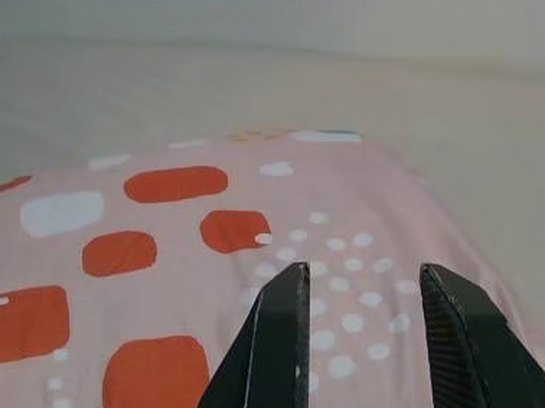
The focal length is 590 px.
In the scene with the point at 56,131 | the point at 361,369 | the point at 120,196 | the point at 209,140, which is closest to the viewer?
the point at 361,369

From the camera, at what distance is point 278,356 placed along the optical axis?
81 millimetres

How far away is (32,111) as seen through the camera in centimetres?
83.2

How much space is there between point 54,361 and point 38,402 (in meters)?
0.023

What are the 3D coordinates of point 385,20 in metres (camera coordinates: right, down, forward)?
(0.170, -0.274, 0.864)

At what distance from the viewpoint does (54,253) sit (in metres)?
0.373

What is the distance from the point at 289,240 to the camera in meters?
0.385

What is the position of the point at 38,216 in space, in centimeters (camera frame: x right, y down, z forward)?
(-15.5, 0.9, 40.1)

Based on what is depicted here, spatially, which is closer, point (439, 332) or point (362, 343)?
point (439, 332)

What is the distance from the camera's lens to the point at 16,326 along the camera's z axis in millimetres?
332

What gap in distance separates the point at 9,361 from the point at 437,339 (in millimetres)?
282

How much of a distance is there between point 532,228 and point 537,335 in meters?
0.312

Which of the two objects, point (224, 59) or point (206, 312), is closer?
point (206, 312)

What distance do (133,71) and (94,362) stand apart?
64.2 centimetres

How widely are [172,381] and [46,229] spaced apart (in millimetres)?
142

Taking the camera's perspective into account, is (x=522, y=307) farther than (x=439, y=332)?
Yes

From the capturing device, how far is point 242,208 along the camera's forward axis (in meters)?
0.410

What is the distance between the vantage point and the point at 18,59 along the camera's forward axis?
0.937 metres

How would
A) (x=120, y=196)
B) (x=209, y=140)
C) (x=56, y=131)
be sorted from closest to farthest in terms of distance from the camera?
1. (x=120, y=196)
2. (x=209, y=140)
3. (x=56, y=131)

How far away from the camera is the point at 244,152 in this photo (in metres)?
0.473

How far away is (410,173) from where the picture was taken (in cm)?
47.1

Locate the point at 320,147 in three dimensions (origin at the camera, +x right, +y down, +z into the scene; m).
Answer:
(0.041, -0.047, 0.487)

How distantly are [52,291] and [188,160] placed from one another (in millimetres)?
152
